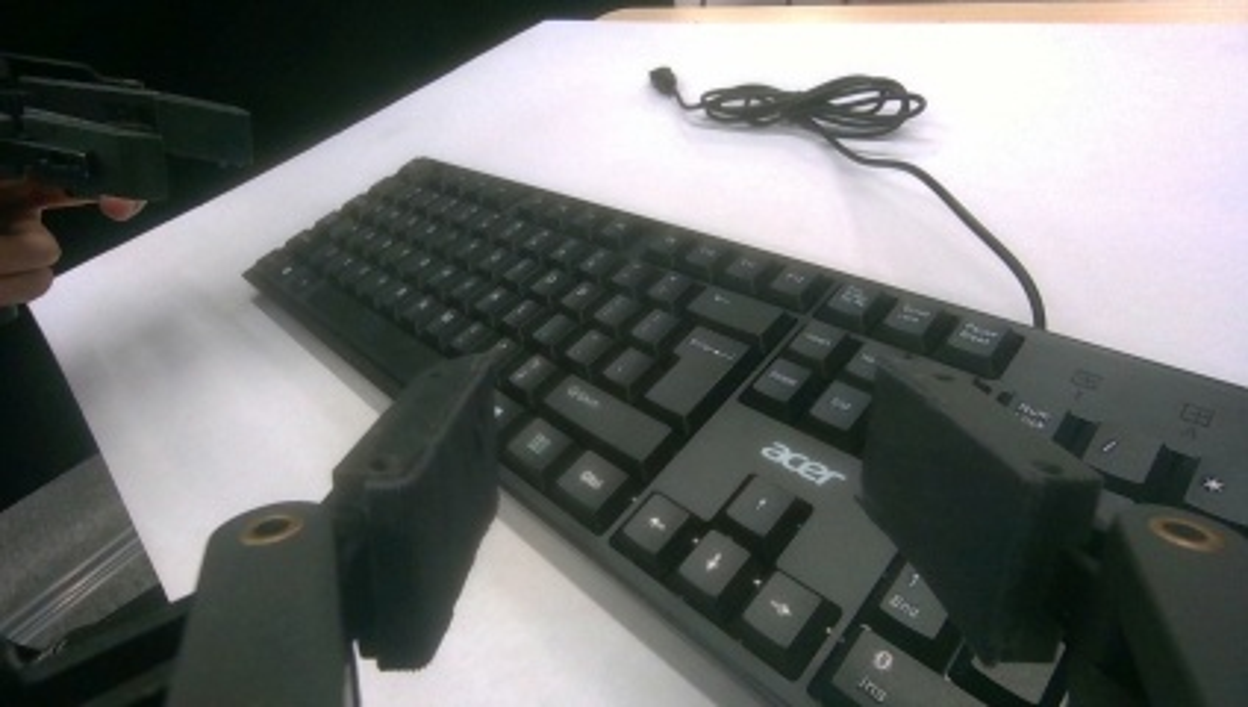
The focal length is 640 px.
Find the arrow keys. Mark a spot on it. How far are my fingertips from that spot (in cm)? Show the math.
Where the fingertips would meet: at (673, 391), depth ≈ 11.2 cm
Arrow keys: at (722, 549), depth ≈ 15.5 cm
Forward = object depth − fingertip depth = 15.5 − 11.2 = 4.3 cm
Right of the fingertips ≈ 1.5 cm
Down from the fingertips ≈ 4.1 cm
Distance = √(forward² + right² + down²) = √(4.3² + 1.5² + 4.1²) = 6.1 cm
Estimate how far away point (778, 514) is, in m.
0.158
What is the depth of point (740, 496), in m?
0.165
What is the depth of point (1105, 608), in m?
0.061
